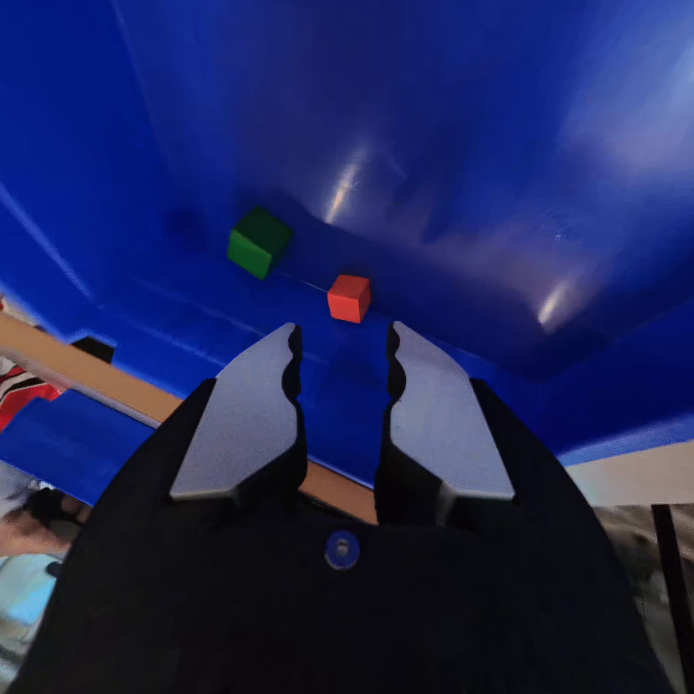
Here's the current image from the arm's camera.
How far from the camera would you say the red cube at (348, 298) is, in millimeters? 167 millimeters from the camera.
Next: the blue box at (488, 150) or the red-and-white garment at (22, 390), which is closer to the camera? That would be the blue box.
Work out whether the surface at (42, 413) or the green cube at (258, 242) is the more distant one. The surface at (42, 413) is deeper.
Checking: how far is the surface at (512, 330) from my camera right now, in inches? Maybe 6.6 inches.
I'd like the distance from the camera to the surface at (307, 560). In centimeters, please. 4.8 centimeters.
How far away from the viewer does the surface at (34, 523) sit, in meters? I'd say 0.342 meters.
